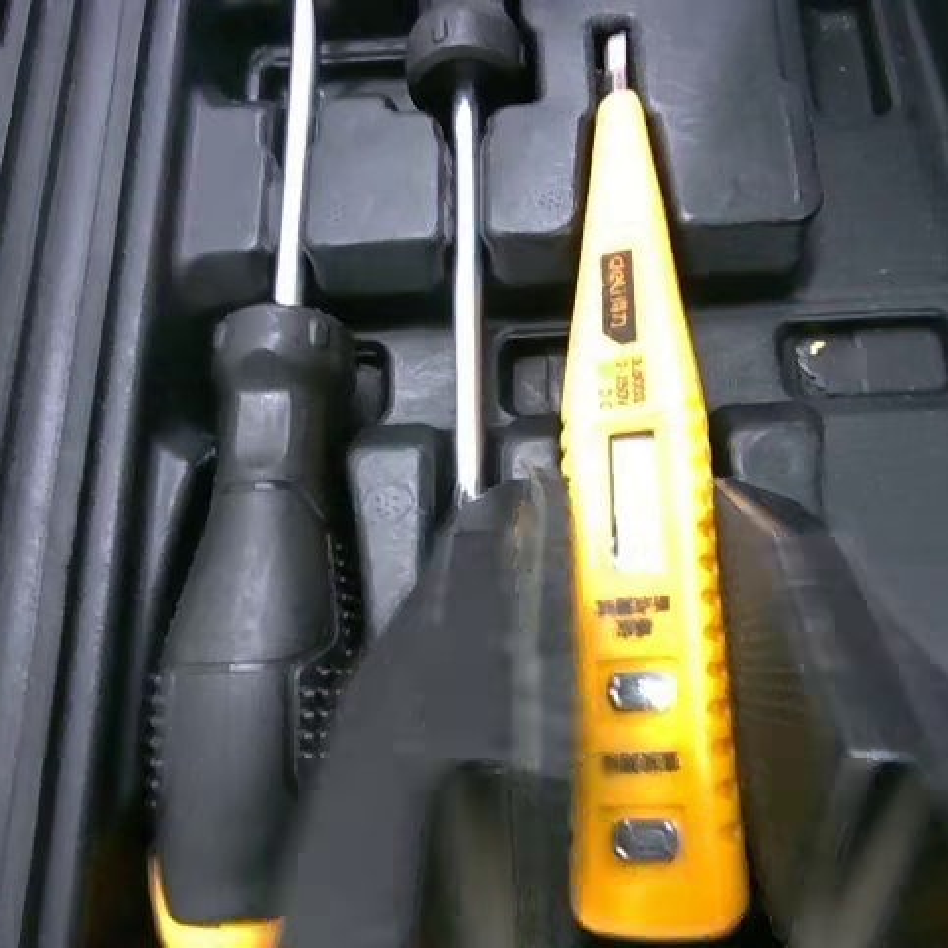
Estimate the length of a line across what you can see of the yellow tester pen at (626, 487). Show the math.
Actual span ~ 1.9 cm
Opposite edges: (568, 489), (714, 486)
Apparent span = sqrt((714 - 568)**2 + (489 - 486)**2) = 146 px
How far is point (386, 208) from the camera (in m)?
0.123
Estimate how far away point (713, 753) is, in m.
0.086
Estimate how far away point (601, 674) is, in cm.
9.0
